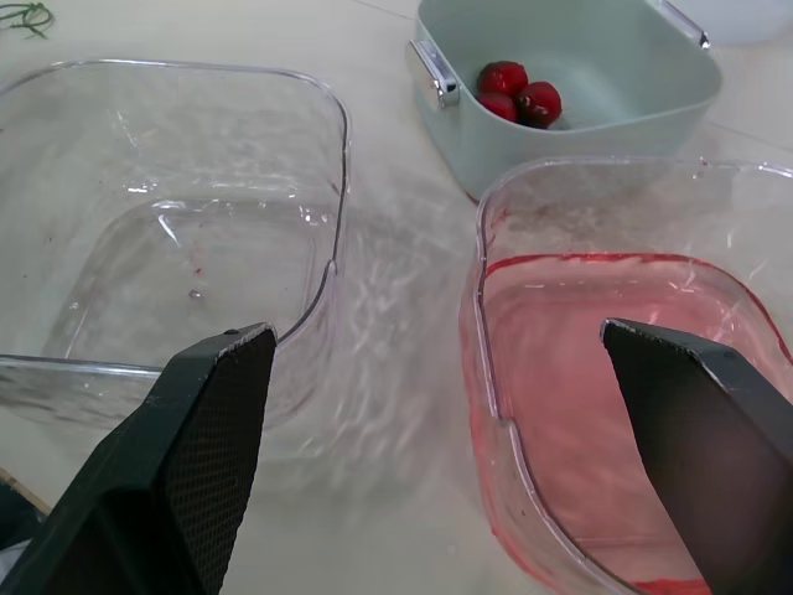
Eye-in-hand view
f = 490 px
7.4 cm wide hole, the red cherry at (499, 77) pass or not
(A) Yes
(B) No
(A)

